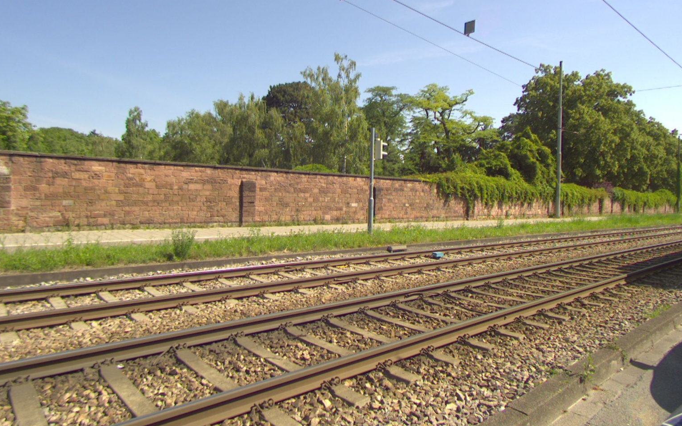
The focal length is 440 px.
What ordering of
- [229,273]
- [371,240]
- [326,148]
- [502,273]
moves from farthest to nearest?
1. [326,148]
2. [371,240]
3. [502,273]
4. [229,273]

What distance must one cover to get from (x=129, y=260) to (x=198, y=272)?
1358 millimetres

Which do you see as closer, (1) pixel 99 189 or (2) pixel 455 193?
(1) pixel 99 189

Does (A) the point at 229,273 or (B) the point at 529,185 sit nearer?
(A) the point at 229,273

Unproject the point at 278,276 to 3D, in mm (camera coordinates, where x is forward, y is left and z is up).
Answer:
(8344, 1180, -1150)

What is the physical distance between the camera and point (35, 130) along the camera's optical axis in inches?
2534

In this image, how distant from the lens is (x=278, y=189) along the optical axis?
1680 centimetres

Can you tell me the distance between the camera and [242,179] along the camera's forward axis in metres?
15.7

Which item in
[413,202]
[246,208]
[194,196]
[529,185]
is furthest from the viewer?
[529,185]

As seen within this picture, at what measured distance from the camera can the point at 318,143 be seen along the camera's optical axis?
39.3 m

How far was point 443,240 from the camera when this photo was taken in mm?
14123

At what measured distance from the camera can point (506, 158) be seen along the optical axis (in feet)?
98.8

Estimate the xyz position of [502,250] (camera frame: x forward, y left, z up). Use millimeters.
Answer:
(13802, -4888, -1102)

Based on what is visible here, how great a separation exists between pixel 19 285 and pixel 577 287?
9.24 m

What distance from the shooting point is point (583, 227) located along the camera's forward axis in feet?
72.2

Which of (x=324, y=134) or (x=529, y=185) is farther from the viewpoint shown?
(x=324, y=134)

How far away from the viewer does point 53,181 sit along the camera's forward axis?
11.8m

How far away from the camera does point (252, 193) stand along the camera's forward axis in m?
15.9

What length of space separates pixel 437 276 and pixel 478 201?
1862 cm

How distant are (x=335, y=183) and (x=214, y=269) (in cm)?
1138

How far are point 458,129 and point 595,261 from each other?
4092cm

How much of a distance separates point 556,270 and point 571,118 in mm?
44705

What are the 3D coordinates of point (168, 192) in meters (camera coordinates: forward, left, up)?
(13.92, 5.51, 0.62)
